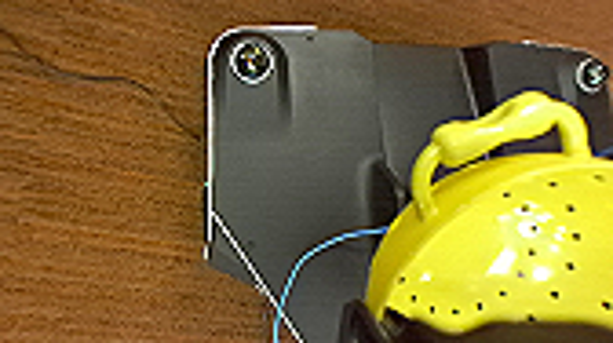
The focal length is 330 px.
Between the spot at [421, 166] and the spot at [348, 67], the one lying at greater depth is the spot at [348, 67].
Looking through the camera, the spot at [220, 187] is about 422 mm away.
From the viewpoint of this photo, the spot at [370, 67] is 479 mm away.
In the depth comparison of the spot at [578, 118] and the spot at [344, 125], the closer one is the spot at [578, 118].
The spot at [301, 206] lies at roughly 431 mm from the camera.
